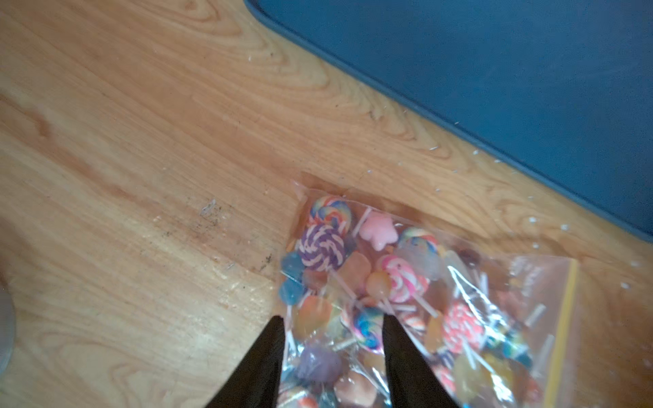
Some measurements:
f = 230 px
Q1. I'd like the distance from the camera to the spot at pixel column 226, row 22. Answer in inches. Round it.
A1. About 6 inches

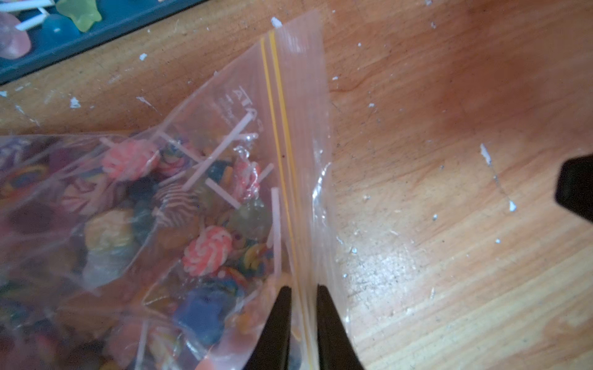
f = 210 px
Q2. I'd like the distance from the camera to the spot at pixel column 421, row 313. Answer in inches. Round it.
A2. About 5 inches

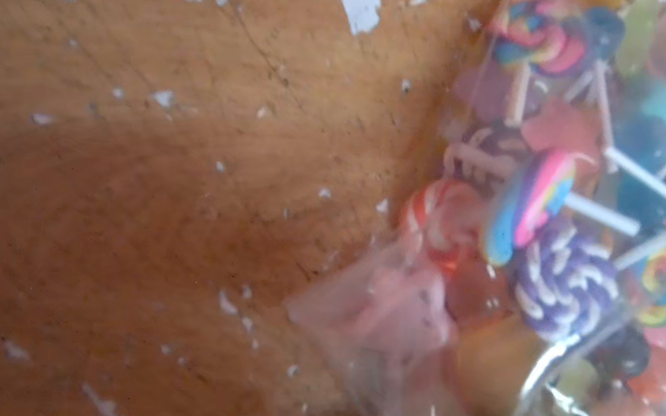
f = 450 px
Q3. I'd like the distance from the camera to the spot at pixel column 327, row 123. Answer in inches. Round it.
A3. About 4 inches

